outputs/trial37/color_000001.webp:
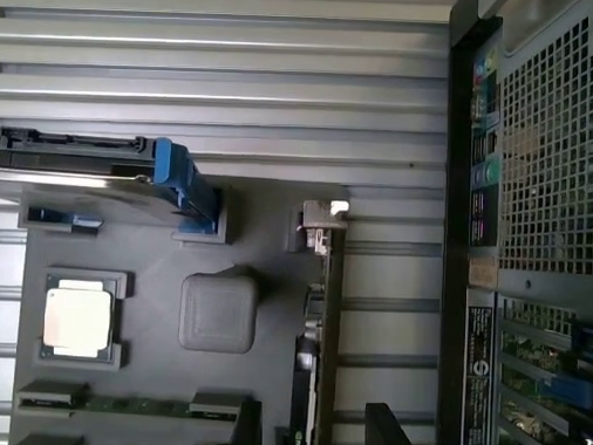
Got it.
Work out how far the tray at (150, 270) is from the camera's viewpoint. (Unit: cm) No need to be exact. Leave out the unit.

31

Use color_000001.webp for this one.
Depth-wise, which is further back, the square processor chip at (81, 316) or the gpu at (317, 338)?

square processor chip

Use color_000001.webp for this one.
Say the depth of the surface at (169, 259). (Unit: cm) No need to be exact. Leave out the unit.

31

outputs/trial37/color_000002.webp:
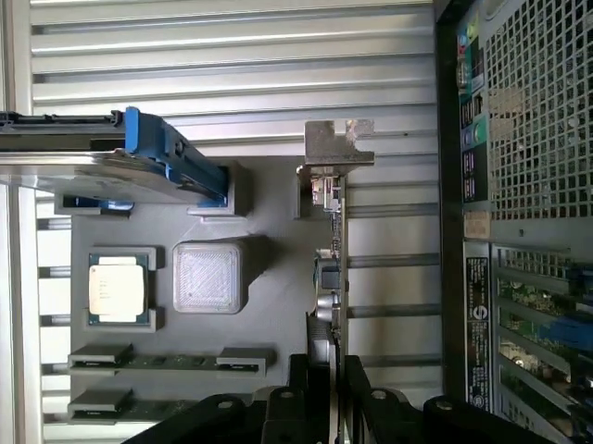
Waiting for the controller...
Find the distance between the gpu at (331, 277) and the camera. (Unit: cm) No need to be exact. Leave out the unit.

13

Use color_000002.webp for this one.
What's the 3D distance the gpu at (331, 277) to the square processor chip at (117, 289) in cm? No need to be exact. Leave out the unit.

20

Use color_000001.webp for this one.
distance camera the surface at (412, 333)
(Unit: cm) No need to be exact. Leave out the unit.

32

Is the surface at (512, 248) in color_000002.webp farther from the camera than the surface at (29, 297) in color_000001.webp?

No

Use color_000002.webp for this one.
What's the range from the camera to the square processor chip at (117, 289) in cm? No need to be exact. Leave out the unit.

27

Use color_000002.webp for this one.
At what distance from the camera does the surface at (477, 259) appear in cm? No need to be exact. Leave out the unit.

26

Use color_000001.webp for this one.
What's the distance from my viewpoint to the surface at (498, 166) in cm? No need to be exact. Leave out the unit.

28

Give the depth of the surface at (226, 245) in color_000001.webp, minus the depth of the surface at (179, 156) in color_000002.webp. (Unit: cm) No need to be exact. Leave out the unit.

14

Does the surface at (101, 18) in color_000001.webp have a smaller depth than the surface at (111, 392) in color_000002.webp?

No

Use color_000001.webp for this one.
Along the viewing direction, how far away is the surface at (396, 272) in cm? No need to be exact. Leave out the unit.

32

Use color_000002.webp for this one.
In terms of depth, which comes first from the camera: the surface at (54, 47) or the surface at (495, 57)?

surface at (495, 57)

